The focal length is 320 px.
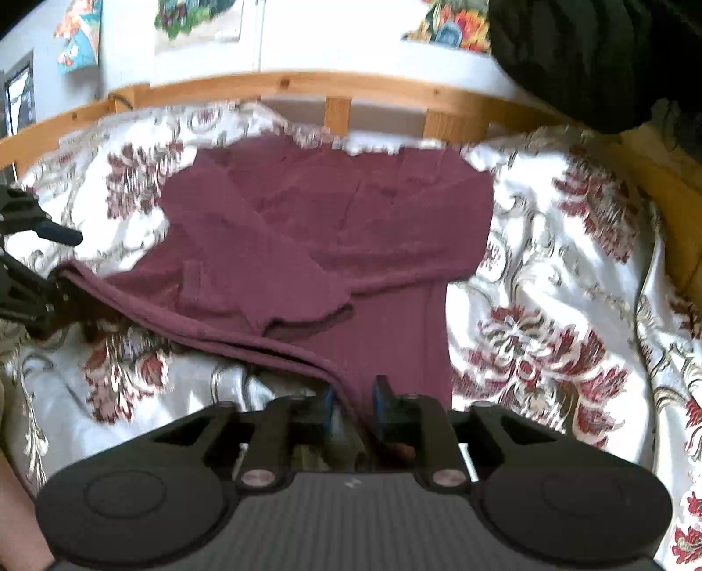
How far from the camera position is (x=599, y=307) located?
263mm

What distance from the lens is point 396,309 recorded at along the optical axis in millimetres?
289

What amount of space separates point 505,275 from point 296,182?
304 millimetres

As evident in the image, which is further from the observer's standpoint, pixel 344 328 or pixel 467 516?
pixel 344 328

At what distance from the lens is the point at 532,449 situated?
0.06m

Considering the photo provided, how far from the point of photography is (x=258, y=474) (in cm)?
5.5

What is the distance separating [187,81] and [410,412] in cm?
78.7

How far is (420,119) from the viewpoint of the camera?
1.786 feet

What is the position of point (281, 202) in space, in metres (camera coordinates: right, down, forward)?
(-0.096, -0.135, 0.407)

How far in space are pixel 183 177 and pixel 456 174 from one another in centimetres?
40.2

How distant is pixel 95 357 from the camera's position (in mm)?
219

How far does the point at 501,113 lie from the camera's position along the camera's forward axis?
48.9 cm

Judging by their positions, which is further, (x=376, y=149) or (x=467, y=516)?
(x=376, y=149)

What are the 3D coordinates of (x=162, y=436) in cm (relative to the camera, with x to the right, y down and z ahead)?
(-4.9, 3.4, 6.8)

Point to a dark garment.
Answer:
(592, 57)

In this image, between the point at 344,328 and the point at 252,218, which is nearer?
the point at 344,328

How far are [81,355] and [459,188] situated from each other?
17.69 inches

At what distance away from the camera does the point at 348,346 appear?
0.26 m
